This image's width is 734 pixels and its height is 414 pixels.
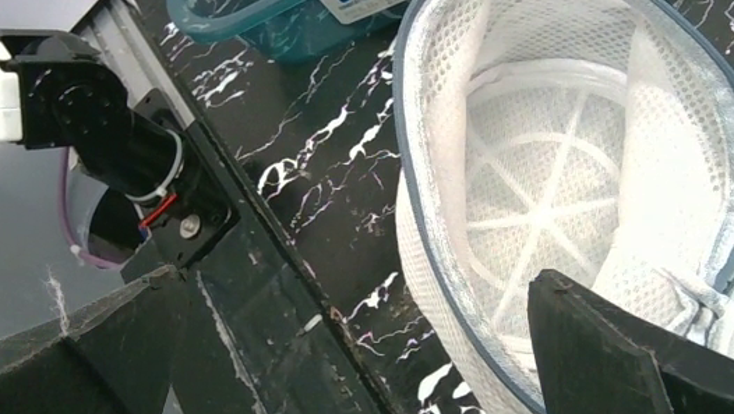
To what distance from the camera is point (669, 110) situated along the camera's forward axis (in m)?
0.238

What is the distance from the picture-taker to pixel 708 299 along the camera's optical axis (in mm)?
222

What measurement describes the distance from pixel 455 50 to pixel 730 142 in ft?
0.364

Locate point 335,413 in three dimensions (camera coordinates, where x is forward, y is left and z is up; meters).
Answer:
(0.350, 0.018, -0.119)

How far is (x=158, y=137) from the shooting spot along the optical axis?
1.543ft

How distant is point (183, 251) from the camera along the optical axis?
46.2cm

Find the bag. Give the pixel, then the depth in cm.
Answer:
(577, 147), 32.1 cm

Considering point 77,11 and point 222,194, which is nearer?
point 222,194

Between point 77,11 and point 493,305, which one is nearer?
point 493,305

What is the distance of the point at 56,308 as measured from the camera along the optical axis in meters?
0.526

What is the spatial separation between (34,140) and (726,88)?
39.6cm

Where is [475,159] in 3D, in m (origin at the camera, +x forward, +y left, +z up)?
(0.335, -0.060, 0.026)

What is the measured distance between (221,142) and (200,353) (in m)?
0.176

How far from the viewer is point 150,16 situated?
645mm

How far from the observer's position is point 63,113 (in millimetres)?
399

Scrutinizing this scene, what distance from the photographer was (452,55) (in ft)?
0.803

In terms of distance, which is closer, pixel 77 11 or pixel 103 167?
pixel 103 167

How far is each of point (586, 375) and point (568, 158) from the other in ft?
0.769
